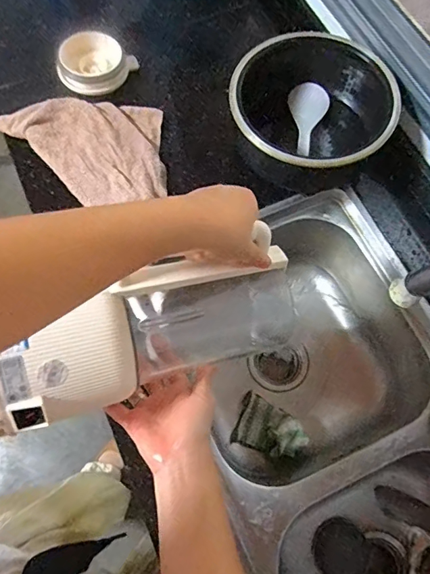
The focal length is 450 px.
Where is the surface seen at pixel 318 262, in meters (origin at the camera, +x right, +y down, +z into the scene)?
(0.194, -0.046, 0.846)

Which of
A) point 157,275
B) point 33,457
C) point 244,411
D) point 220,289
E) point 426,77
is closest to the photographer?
point 157,275

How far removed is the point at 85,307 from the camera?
0.405 metres

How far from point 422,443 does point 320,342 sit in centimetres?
25.7

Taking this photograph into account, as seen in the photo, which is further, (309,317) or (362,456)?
(309,317)

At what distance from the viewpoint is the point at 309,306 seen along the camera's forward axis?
34.09 inches

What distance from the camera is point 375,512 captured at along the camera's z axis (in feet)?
2.322

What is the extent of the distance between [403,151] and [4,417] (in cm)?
67.1

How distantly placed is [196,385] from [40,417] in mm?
160

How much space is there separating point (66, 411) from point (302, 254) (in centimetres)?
90.9

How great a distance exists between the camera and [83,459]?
1.288m

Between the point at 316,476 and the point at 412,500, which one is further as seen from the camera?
the point at 412,500

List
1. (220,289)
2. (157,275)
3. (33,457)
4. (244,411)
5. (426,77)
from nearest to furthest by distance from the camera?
1. (157,275)
2. (220,289)
3. (426,77)
4. (244,411)
5. (33,457)

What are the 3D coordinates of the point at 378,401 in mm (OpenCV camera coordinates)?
(275, 191, 759)

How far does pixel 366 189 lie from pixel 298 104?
180 mm

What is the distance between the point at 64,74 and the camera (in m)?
0.771

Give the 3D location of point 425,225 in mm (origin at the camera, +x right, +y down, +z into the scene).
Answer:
(326, -96, 699)

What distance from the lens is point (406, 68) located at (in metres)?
0.674

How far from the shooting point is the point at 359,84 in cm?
70.9

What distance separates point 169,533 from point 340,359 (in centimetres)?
49.2

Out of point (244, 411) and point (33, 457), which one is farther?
point (33, 457)

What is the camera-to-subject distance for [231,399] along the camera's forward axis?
79.0 cm

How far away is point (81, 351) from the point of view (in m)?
0.403
